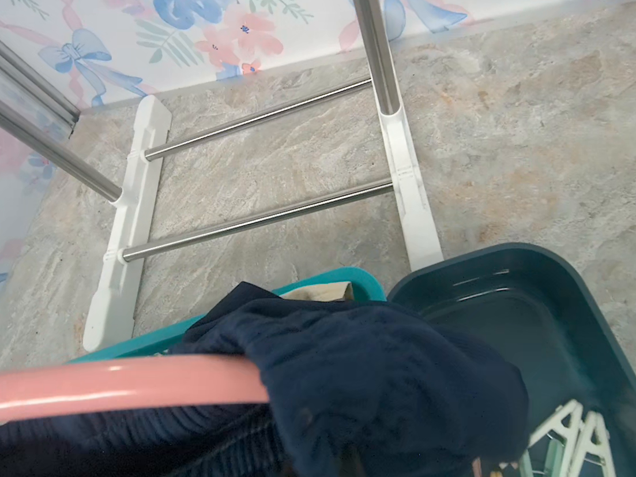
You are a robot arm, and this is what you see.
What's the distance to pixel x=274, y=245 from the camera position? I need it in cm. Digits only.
49.2
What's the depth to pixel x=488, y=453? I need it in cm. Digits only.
11.7
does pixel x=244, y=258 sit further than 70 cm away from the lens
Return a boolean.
false
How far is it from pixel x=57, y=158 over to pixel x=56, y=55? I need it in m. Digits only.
0.361
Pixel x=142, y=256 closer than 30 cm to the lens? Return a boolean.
false
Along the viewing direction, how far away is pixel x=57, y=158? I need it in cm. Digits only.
46.6
